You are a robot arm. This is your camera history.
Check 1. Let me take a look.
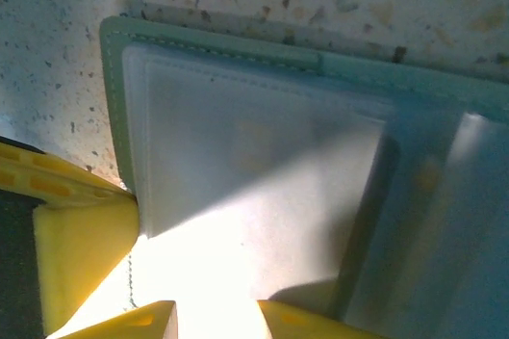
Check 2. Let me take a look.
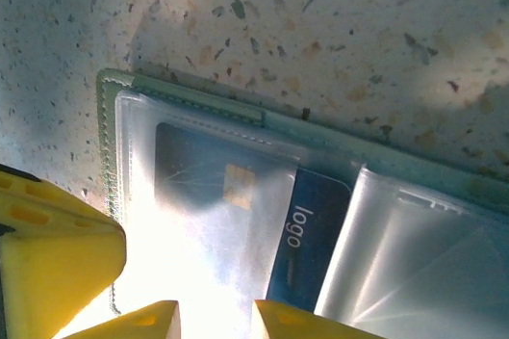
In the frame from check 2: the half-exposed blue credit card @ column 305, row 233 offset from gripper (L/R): Right by 2 centimeters
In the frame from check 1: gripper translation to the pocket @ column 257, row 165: Right by 1 centimeter, then up by 4 centimeters, then forward by 0 centimeters
